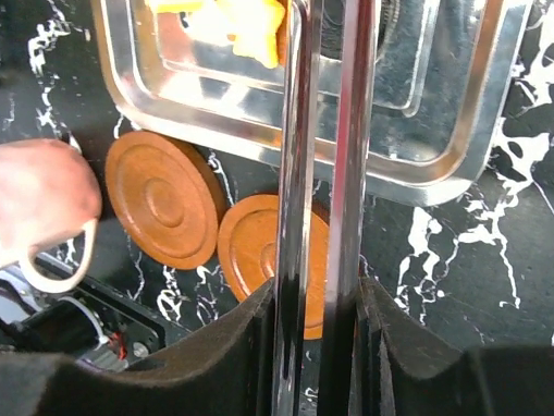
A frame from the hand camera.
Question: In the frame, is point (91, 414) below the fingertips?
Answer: Yep.

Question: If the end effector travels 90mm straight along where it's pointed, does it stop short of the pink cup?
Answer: Yep

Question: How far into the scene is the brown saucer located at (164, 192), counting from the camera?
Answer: 315mm or so.

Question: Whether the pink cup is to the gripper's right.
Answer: Nope

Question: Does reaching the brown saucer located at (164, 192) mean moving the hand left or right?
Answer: Left, no doubt.

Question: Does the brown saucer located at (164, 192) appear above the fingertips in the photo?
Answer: Yep.

